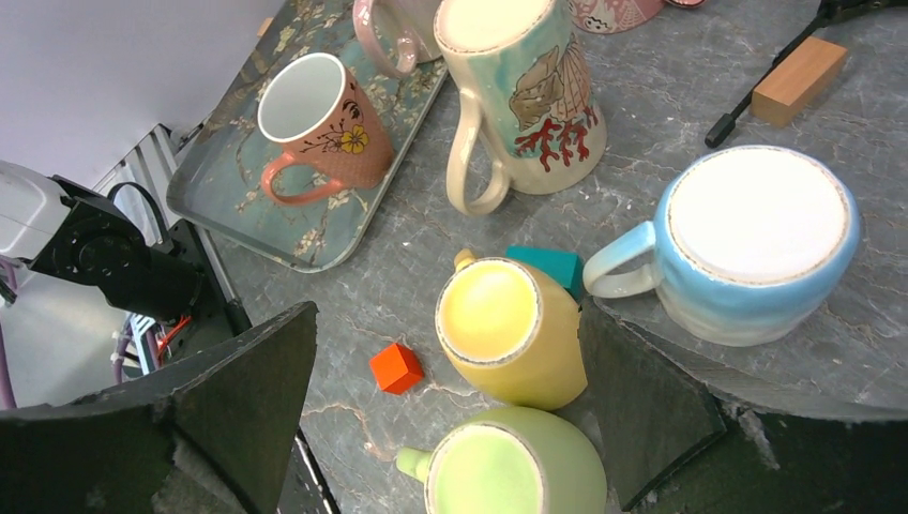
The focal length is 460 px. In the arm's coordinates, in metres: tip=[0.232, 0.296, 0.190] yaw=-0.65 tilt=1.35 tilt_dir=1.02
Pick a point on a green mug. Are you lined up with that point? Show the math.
Green mug: pixel (515, 465)
Going straight down, the gripper lands at: (515, 363)
Offset right in the image ≈ -0.002 m
Offset up in the image ≈ -0.044 m
Image right, in the arm's axes = (cos(yaw), sin(yaw)) = (cos(-0.65), sin(-0.65)) = (0.796, -0.605)
Image up, in the arm's axes = (-sin(yaw), cos(yaw)) = (0.605, 0.796)
Move = offset right · image right + offset up · image up = -0.002 · (0.796, -0.605) + (-0.044) · (0.605, 0.796) = (-0.028, -0.034) m
New position = tip + move = (0.232, 0.296) + (-0.028, -0.034) = (0.204, 0.262) m
Distance to move = √((-0.028)² + (-0.034)²) = 0.044 m
Lined up (within 0.02 m)? 0.044 ≥ 0.02, so no
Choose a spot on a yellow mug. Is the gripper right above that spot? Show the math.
Yellow mug: pixel (505, 311)
Going straight down, the gripper lands at: (515, 363)
Offset right in the image ≈ -0.002 m
Offset up in the image ≈ 0.025 m
Image right, in the arm's axes = (cos(yaw), sin(yaw)) = (cos(-0.65), sin(-0.65)) = (0.796, -0.605)
Image up, in the arm's axes = (-sin(yaw), cos(yaw)) = (0.605, 0.796)
Move = offset right · image right + offset up · image up = -0.002 · (0.796, -0.605) + 0.025 · (0.605, 0.796) = (0.014, 0.021) m
New position = tip + move = (0.232, 0.296) + (0.014, 0.021) = (0.246, 0.317) m
Distance to move = √(0.014² + 0.021²) = 0.025 m
Lined up (within 0.02 m)? 0.025 ≥ 0.02, so no
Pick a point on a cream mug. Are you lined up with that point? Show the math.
Cream mug: pixel (512, 53)
Going straight down, the gripper lands at: (515, 363)
Offset right in the image ≈ 0.019 m
Offset up in the image ≈ 0.157 m
Image right, in the arm's axes = (cos(yaw), sin(yaw)) = (cos(-0.65), sin(-0.65)) = (0.796, -0.605)
Image up, in the arm's axes = (-sin(yaw), cos(yaw)) = (0.605, 0.796)
Move = offset right · image right + offset up · image up = 0.019 · (0.796, -0.605) + 0.157 · (0.605, 0.796) = (0.110, 0.113) m
New position = tip + move = (0.232, 0.296) + (0.110, 0.113) = (0.342, 0.409) m
Distance to move = √(0.110² + 0.113²) = 0.158 m
Lined up (within 0.02 m)? 0.158 ≥ 0.02, so no
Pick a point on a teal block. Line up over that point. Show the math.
Teal block: pixel (559, 262)
Going straight down, the gripper lands at: (515, 363)
Offset right in the image ≈ 0.015 m
Offset up in the image ≈ 0.081 m
Image right, in the arm's axes = (cos(yaw), sin(yaw)) = (cos(-0.65), sin(-0.65)) = (0.796, -0.605)
Image up, in the arm's axes = (-sin(yaw), cos(yaw)) = (0.605, 0.796)
Move = offset right · image right + offset up · image up = 0.015 · (0.796, -0.605) + 0.081 · (0.605, 0.796) = (0.061, 0.055) m
New position = tip + move = (0.232, 0.296) + (0.061, 0.055) = (0.293, 0.351) m
Distance to move = √(0.061² + 0.055²) = 0.082 m
Lined up before the move (within 0.02 m)? 0.082 ≥ 0.02, so no
